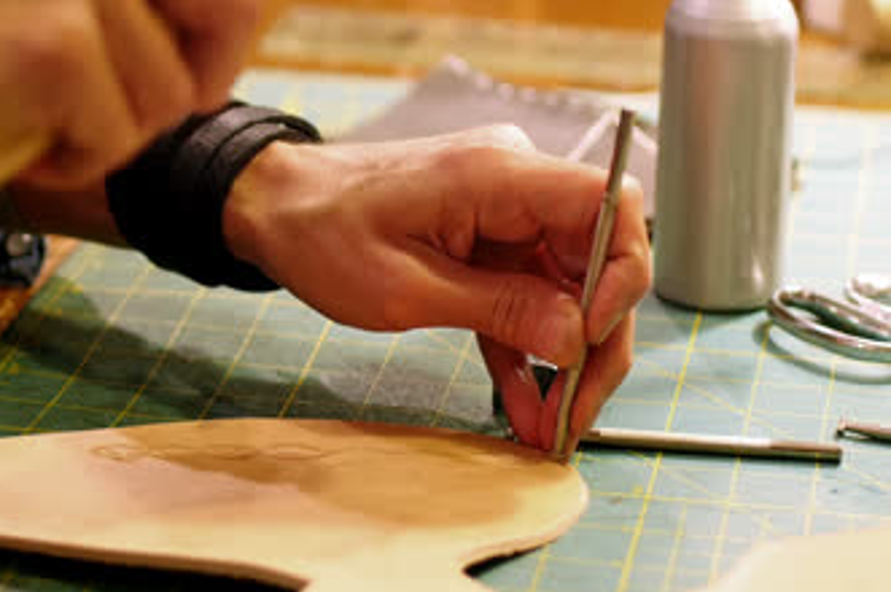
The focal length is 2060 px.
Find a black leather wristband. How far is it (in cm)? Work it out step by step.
Pixel: (197, 192)
Endpoints: (152, 259), (254, 106)
Span in the image = √((254 − 152)² + (259 − 106)²) = 184 px
True span ≈ 6.6 cm
Distance = focal length × true span ÷ span in the image = 2060 × 6.6 ÷ 184 = 73.9 cm
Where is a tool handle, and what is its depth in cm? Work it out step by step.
Pixel: (596, 267)
Endpoints: (555, 456), (628, 111)
Span in the image = √((628 − 555)² + (456 − 111)²) = 353 px
True span ≈ 11.1 cm
Distance = focal length × true span ÷ span in the image = 2060 × 11.1 ÷ 353 = 64.8 cm
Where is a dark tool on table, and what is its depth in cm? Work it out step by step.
Pixel: (714, 445)
Endpoints: (585, 437), (841, 453)
Span in the image = √((841 − 585)² + (453 − 437)²) = 256 px
True span ≈ 8.5 cm
Distance = focal length × true span ÷ span in the image = 2060 × 8.5 ÷ 256 = 68.4 cm
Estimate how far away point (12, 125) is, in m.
0.523
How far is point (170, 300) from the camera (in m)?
0.809
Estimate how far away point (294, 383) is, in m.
0.746
